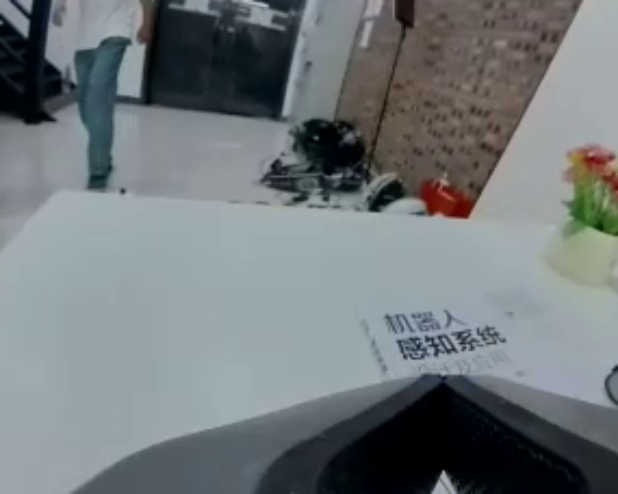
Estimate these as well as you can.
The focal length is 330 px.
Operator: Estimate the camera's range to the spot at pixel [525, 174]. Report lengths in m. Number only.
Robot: 1.04
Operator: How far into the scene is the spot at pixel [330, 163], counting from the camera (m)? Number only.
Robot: 2.79
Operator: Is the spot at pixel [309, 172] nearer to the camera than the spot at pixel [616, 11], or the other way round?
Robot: spot at pixel [616, 11]
